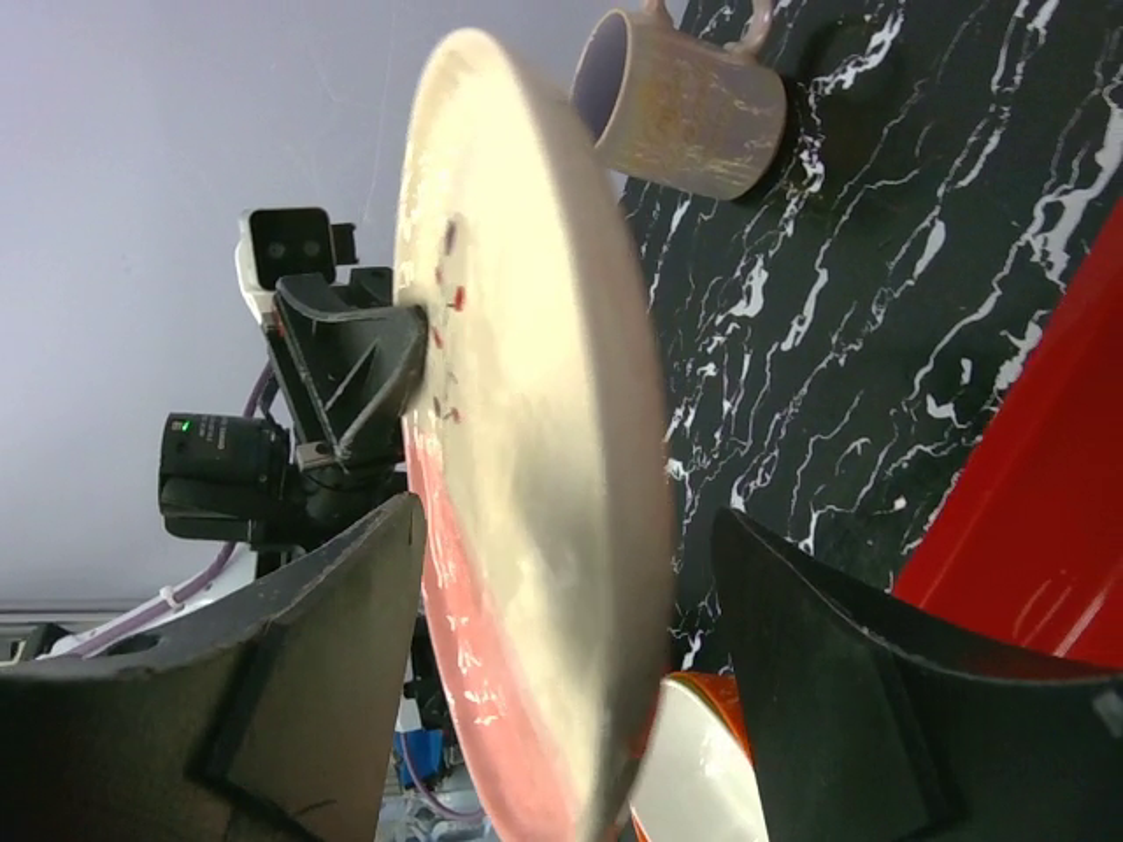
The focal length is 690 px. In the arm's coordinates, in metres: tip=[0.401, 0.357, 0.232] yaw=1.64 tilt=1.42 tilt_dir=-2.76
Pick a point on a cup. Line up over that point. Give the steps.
Cup: at (685, 113)
Where the gripper would land: (1033, 563)
Error right in the image ≈ -0.115 m
Error up in the image ≈ 0.273 m
Image right, in the arm's axes = (cos(yaw), sin(yaw)) = (cos(1.64), sin(1.64)) = (-0.069, 0.998)
Image up, in the arm's axes = (-sin(yaw), cos(yaw)) = (-0.998, -0.069)
Move = error right × image right + error up × image up = -0.115 × (-0.069, 0.998) + 0.273 × (-0.998, -0.069) = (-0.265, -0.134) m
New position = tip + move = (0.401, 0.357) + (-0.265, -0.134) = (0.136, 0.223) m
Distance to move = √((-0.265)² + (-0.134)²) = 0.297 m
Already lined up (within 0.02 m)? 0.297 ≥ 0.02, so no
